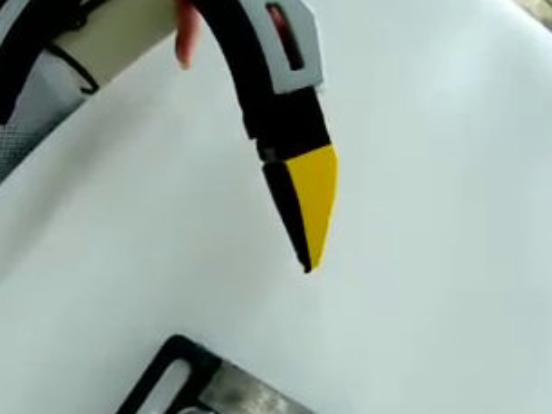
**Question:** Which has more distance from the camera: the point at <189, 376> or the point at <142, 149>?
**Answer:** The point at <142, 149>.

**Question:** Depth of the point at <505, 288> from the viewer (m)?
**Answer:** Approximately 0.237 meters.

**Question:** Camera-to-point at <176, 226> range (m)?
**Answer:** Approximately 0.214 meters.

